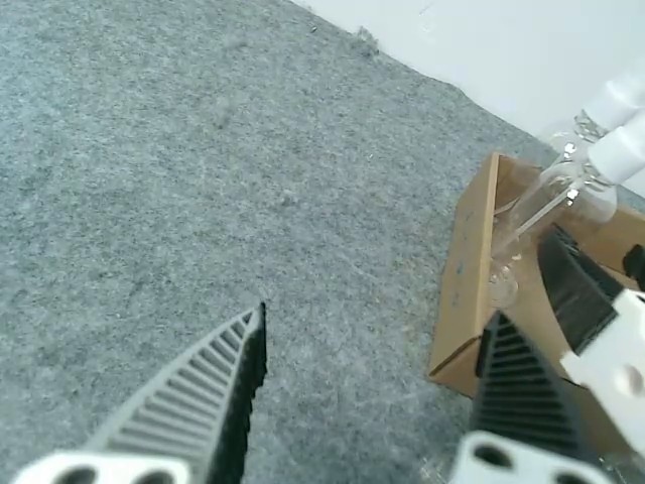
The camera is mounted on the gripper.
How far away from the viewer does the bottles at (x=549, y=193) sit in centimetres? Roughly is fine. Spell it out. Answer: twenty-six centimetres
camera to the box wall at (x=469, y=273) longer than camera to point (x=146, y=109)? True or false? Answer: false
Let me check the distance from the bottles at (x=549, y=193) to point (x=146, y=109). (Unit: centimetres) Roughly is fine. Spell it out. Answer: twenty-eight centimetres
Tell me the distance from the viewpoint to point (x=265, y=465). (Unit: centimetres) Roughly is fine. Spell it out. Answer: twenty-one centimetres
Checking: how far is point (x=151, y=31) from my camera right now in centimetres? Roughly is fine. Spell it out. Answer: thirty-nine centimetres
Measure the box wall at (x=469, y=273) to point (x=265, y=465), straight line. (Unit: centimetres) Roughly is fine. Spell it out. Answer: fifteen centimetres
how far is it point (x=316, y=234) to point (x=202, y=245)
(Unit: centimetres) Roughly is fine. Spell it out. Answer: seven centimetres
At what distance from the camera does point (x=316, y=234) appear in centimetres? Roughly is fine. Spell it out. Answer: thirty centimetres
